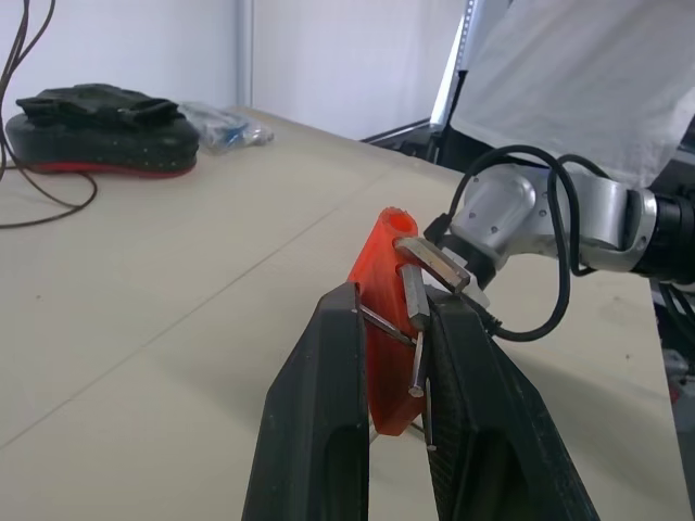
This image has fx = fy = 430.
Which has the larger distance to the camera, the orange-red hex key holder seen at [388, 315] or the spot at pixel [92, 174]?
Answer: The spot at pixel [92, 174] is further.
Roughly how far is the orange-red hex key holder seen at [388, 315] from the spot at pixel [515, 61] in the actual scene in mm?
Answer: About 838 mm, straight-line.
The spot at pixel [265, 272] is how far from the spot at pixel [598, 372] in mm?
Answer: It comes to 318 mm.
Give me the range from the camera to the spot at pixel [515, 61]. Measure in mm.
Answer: The depth is 772 mm.
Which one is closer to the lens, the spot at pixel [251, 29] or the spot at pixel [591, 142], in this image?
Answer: The spot at pixel [591, 142] is closer to the camera.
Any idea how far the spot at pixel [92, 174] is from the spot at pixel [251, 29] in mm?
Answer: Close to 680 mm.
